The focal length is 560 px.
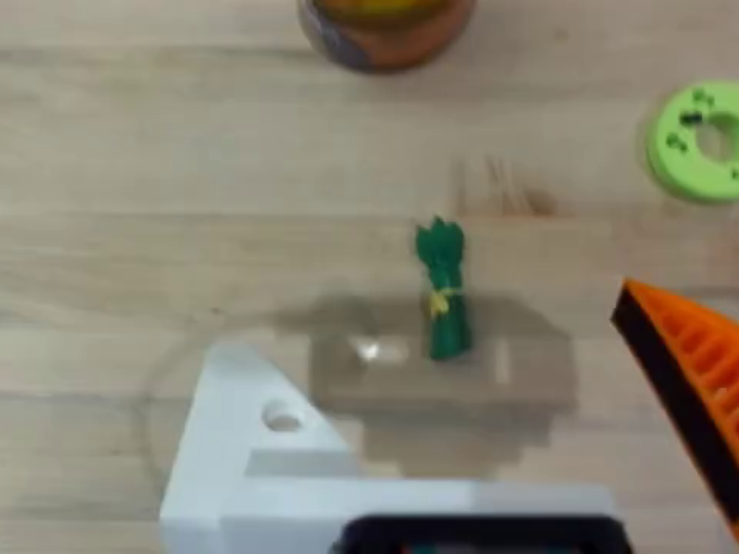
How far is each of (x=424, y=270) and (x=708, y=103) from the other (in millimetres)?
236

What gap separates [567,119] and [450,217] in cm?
11.8

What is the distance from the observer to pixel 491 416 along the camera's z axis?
1.324 feet

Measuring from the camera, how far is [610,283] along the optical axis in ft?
1.360

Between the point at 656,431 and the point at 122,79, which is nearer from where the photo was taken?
the point at 656,431

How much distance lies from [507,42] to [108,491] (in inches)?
17.78

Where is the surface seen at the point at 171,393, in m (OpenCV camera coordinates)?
(-0.146, 0.086, 0.408)

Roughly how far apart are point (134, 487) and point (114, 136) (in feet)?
0.875

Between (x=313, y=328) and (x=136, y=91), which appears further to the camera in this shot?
(x=136, y=91)

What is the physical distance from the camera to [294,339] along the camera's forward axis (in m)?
0.412

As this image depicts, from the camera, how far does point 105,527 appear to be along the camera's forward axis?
39.6 cm

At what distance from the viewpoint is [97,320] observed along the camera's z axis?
0.415m

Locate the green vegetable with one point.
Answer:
[442, 291]

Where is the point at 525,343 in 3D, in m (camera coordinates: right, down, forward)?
(0.113, 0.049, 0.410)

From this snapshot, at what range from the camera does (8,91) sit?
443 millimetres

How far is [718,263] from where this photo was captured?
0.415m

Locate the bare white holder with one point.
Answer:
(250, 445)

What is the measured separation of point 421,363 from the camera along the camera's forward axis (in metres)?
0.408
